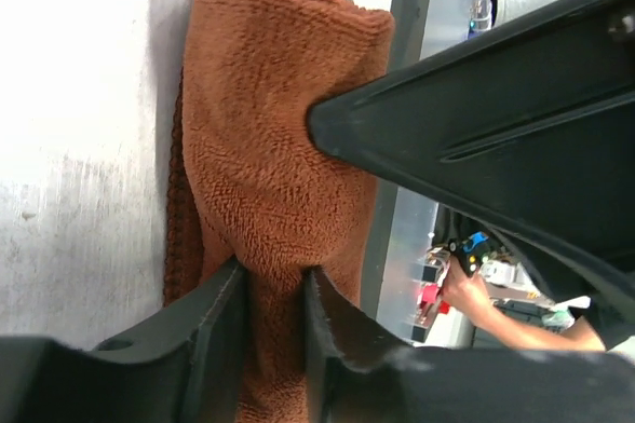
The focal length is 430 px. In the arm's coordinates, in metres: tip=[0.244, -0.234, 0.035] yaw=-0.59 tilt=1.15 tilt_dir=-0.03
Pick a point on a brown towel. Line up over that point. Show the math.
Brown towel: at (257, 196)
Spot straight below the gripper: (209, 249)
Gap right in the picture ≈ -0.016 m (measured in the arm's xy plane; from this camera angle, the point appears right of the landing spot)
Gap up in the picture ≈ 0.031 m
Picture right, in the arm's axes = (cos(yaw), sin(yaw)) = (cos(-0.59), sin(-0.59)) = (0.831, -0.556)
Picture up, in the arm's axes = (-sin(yaw), cos(yaw)) = (0.556, 0.831)
Move = gap right × picture right + gap up × picture up = -0.016 × (0.831, -0.556) + 0.031 × (0.556, 0.831) = (0.004, 0.035) m
Target = tip + move = (0.244, -0.234) + (0.004, 0.035) = (0.248, -0.199) m
Distance to move = √(0.004² + 0.035²) = 0.035 m
Already lined up (within 0.02 m)? 0.035 ≥ 0.02, so no
